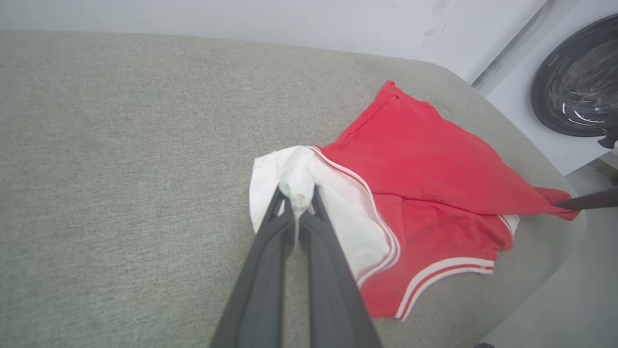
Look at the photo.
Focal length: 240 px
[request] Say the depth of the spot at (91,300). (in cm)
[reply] roughly 14.4cm
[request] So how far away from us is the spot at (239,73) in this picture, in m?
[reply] roughly 0.327m
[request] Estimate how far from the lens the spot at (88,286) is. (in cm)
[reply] roughly 14.7cm
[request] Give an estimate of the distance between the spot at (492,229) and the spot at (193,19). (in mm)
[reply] roughly 655mm
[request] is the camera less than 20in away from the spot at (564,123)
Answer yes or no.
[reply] no
